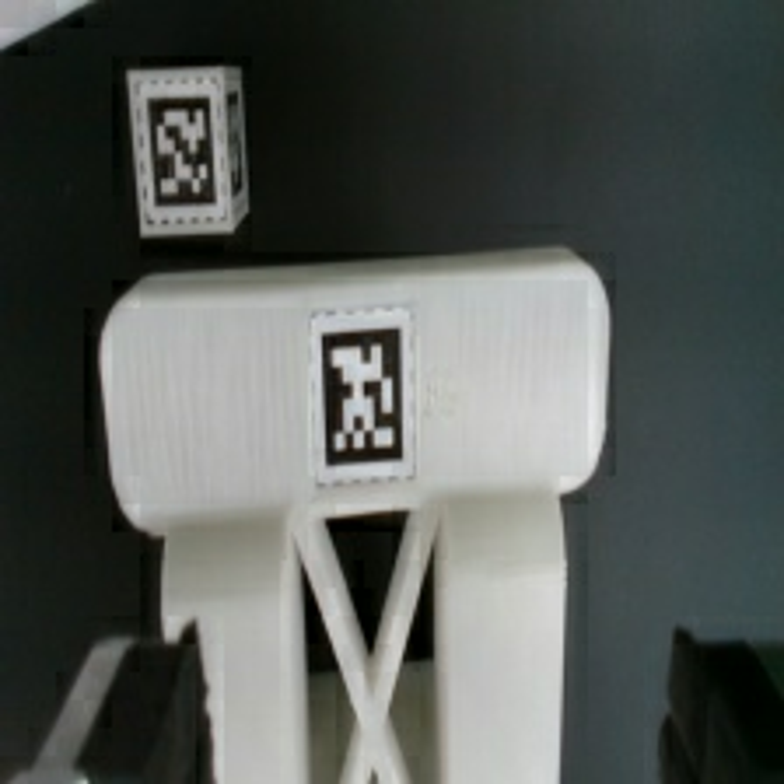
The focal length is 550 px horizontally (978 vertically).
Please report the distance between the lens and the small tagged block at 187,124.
7.2 inches
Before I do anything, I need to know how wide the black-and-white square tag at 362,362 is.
1.0 inches
